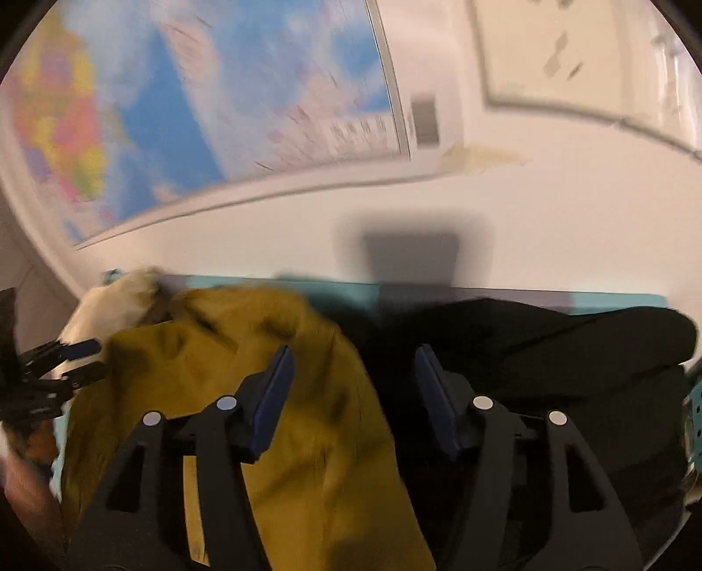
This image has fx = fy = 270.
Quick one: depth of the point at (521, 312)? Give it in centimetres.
14.5 centimetres.

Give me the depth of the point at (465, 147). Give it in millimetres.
118 millimetres.

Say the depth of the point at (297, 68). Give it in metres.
0.107 metres.

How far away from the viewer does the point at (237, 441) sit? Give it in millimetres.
64 millimetres.

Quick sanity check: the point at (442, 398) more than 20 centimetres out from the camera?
No.

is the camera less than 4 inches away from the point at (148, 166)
No.

